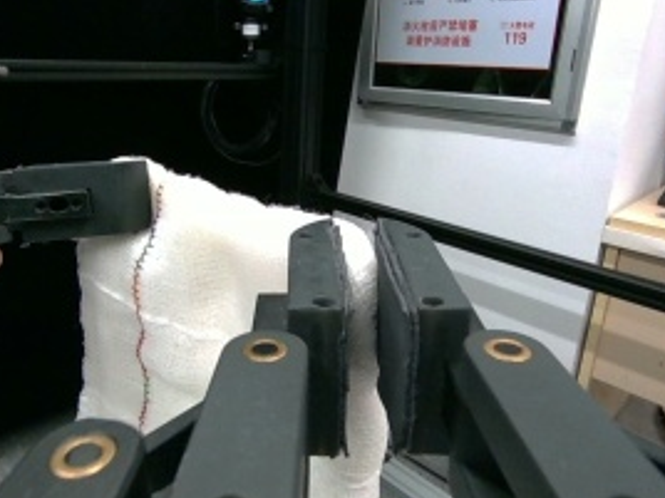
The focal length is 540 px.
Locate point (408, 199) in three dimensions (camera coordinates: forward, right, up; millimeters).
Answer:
(1565, 217, 145)

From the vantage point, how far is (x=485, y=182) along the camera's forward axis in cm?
139.8

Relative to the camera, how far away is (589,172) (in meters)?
1.230

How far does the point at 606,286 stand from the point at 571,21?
59.3cm

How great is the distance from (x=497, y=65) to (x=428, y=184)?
1.199 feet

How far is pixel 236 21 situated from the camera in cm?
133.7

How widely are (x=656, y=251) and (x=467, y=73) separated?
593 millimetres

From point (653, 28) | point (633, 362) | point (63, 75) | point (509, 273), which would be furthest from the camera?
point (509, 273)

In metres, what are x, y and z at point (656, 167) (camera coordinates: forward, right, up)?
(1.436, 0.847, 0.216)

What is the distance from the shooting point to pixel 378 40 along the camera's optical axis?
1.496 metres

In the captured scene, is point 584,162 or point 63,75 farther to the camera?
point 584,162

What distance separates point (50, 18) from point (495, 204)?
1.100 meters

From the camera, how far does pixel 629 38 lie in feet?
3.678

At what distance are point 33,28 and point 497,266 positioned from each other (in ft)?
3.983

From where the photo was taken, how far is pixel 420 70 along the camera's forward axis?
56.30 inches

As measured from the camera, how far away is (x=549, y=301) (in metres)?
1.373

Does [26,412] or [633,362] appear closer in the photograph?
[633,362]

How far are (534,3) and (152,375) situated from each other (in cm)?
129.0

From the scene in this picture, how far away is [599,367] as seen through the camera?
53.43 inches

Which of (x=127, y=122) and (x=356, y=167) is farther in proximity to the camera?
(x=356, y=167)

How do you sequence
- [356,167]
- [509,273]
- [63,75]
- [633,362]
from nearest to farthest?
1. [63,75]
2. [633,362]
3. [509,273]
4. [356,167]

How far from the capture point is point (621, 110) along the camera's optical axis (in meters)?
1.161

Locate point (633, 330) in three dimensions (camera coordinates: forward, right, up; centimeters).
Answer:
(128.5, 69.9, -18.9)
